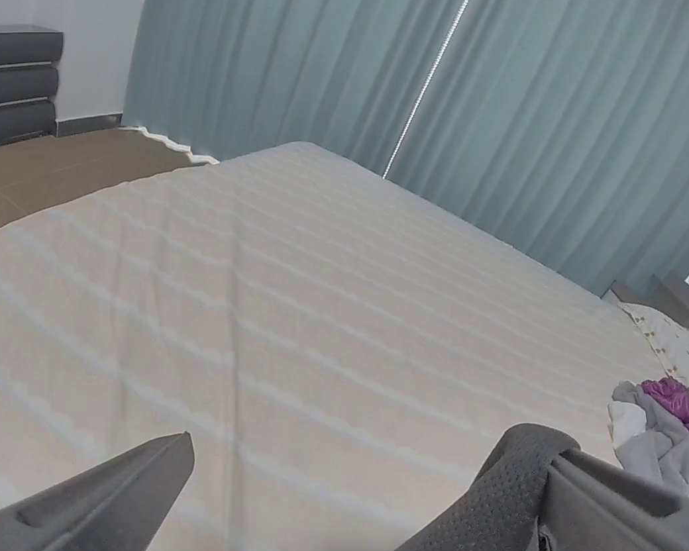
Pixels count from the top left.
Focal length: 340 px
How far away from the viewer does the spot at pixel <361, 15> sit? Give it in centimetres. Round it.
127 centimetres
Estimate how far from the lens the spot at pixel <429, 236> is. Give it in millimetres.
946 millimetres
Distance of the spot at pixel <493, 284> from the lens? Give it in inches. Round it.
33 inches
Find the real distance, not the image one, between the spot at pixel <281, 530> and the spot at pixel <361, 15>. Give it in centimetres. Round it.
169 centimetres
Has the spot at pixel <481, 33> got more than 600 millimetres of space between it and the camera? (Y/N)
Y
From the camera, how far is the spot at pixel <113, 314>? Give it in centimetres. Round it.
34 centimetres
